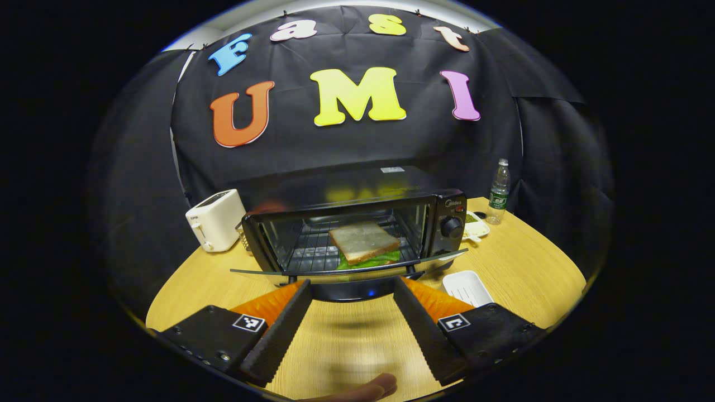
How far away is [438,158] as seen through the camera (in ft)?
2.134

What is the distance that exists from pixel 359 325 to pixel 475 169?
81.3 centimetres

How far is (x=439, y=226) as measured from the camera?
0.771 ft

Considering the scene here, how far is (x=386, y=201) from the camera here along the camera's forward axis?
22.0 centimetres

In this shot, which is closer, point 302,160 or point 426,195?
point 426,195

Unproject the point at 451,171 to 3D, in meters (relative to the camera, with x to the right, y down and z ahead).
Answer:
(0.410, -0.166, 0.671)

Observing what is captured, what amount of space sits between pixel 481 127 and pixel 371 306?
88.9 centimetres

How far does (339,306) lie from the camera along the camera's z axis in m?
0.261

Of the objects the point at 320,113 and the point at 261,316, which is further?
the point at 320,113

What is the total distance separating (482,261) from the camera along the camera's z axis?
304mm

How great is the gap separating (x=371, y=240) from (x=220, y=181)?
703 mm

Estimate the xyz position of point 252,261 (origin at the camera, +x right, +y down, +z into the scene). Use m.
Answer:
(-0.265, 0.165, 0.386)

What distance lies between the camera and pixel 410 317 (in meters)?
0.094

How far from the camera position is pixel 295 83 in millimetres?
512

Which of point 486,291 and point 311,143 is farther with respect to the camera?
point 311,143

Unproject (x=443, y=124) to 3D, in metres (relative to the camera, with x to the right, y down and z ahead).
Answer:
(0.363, -0.378, 0.603)

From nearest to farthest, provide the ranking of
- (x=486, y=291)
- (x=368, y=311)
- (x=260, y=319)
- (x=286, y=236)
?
(x=260, y=319) → (x=486, y=291) → (x=368, y=311) → (x=286, y=236)

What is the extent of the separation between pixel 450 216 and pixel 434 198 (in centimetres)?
4.1

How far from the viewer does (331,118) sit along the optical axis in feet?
1.897

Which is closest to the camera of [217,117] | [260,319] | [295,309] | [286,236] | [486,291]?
[260,319]

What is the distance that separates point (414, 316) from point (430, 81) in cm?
87.4

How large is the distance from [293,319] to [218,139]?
81.3 cm

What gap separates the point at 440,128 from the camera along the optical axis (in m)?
0.609
